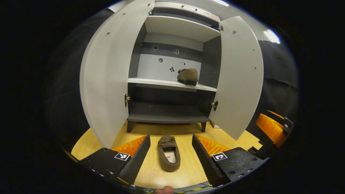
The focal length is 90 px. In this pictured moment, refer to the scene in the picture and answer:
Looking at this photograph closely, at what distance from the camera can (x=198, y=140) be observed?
11.8 cm

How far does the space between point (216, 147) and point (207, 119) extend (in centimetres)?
37.8

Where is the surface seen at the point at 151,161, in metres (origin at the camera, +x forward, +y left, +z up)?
(0.252, 0.083, -0.288)

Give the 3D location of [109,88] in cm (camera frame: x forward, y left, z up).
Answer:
(18.4, 16.7, 3.0)

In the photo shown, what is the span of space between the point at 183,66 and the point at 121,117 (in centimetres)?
58.9

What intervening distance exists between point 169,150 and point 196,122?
21.0 cm

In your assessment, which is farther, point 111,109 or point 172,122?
point 172,122

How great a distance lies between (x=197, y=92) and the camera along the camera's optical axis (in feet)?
2.169

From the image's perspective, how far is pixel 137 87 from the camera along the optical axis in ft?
1.944

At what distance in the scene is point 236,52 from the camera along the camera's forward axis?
0.862ft

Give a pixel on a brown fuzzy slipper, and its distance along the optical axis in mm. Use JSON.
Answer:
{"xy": [168, 152], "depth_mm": 282}

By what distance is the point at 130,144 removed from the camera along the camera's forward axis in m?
0.101

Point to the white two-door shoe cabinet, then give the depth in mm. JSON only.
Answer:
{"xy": [107, 81], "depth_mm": 170}

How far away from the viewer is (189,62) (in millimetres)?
631

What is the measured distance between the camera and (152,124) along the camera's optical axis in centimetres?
51.9

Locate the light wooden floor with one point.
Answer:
(188,172)

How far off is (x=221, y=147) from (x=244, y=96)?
0.273 meters

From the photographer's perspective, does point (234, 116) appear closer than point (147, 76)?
Yes

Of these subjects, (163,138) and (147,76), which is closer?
(163,138)

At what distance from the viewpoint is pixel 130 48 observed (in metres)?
0.264
